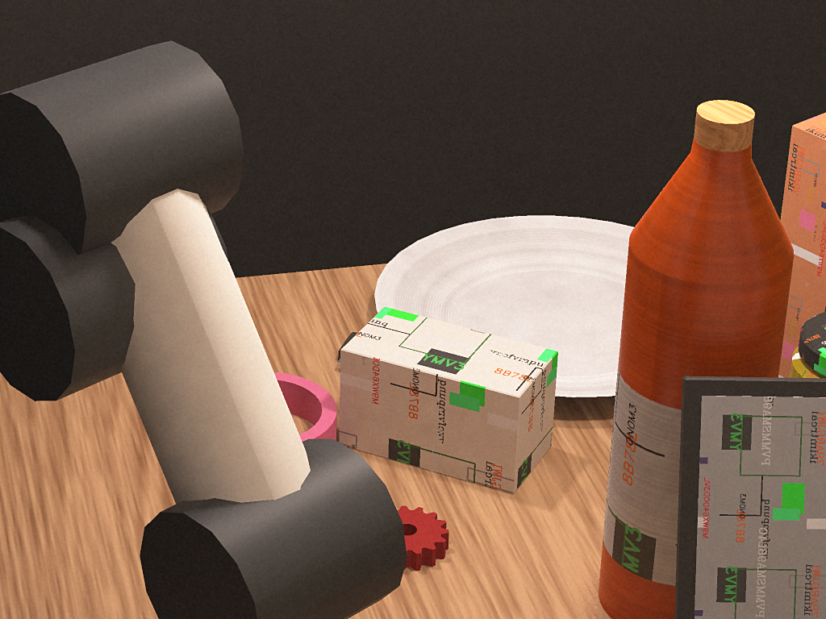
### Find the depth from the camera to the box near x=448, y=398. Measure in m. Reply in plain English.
That's 1.370 metres.

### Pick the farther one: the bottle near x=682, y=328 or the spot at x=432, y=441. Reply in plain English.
Farther: the spot at x=432, y=441

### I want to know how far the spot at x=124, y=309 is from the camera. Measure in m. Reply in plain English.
Roughly 0.950 metres.

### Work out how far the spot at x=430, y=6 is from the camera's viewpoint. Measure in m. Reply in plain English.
1.872 metres.

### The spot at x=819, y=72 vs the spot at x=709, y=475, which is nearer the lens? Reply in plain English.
The spot at x=709, y=475 is nearer the lens.

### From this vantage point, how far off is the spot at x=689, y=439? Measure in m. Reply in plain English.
That's 1.130 metres.

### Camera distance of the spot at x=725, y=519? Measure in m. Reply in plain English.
I'd say 1.134 metres.

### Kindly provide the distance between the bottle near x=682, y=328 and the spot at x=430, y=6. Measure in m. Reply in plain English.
Straight line: 0.773 metres.

